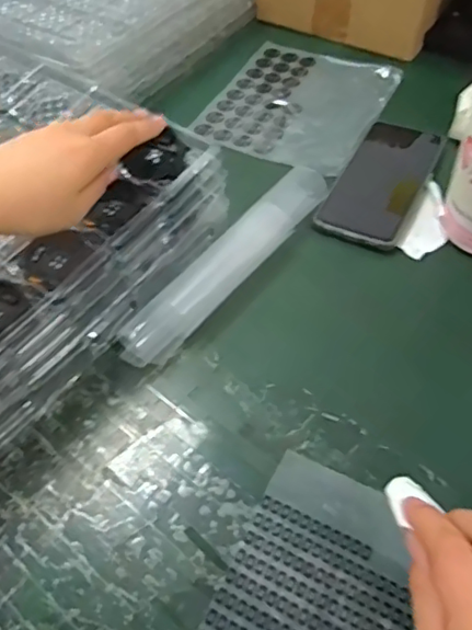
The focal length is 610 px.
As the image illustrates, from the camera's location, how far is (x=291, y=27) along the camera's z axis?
2.447ft

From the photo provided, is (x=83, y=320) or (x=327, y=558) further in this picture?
(x=83, y=320)

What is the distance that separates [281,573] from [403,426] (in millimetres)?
164

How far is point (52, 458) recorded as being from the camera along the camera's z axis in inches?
16.43

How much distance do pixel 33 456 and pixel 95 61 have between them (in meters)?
0.380

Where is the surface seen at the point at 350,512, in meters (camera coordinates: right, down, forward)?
(0.071, 0.121, 0.390)

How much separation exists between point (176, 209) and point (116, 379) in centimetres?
13.6

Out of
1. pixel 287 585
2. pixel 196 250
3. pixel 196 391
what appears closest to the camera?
pixel 287 585

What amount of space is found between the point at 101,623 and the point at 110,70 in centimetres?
48.1

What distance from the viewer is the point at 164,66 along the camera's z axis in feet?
2.159

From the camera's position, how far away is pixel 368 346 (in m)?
0.512

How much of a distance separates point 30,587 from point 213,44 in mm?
595

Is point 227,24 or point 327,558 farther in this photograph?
point 227,24

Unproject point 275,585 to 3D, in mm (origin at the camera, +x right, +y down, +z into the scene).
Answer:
(23, 156, 366)

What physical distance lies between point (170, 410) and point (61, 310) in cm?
10.4

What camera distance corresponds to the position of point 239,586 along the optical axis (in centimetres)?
36.6

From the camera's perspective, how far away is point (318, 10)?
2.333 ft

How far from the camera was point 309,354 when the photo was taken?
0.520m

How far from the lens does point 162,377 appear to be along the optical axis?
45.4cm

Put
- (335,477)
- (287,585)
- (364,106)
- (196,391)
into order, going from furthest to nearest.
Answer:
(364,106)
(196,391)
(335,477)
(287,585)

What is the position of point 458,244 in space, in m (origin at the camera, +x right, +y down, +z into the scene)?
(0.185, -0.059, 0.510)

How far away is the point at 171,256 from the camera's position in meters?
0.484

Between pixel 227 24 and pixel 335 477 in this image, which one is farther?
pixel 227 24
